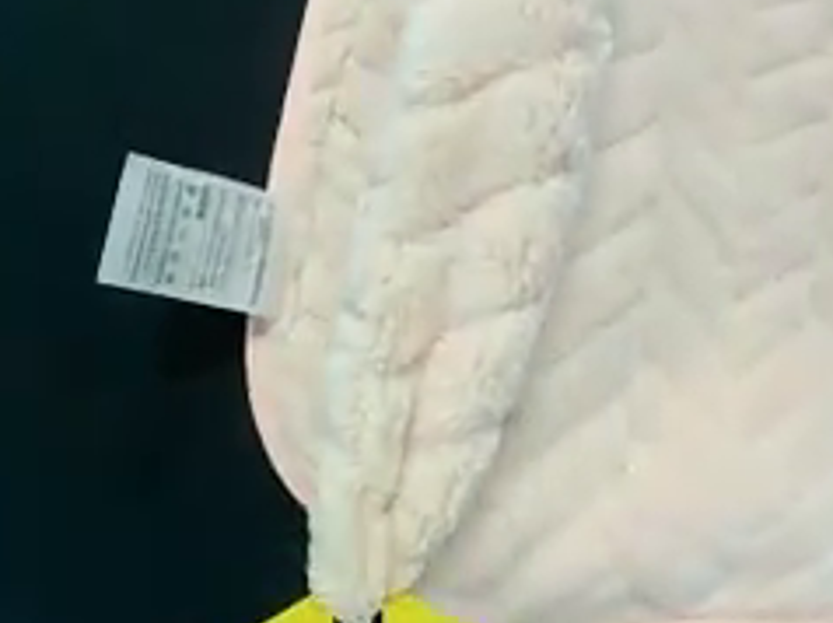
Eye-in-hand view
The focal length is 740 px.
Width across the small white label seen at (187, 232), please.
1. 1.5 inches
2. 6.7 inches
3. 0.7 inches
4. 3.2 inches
1
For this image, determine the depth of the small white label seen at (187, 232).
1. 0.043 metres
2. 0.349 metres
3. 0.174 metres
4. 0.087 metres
3
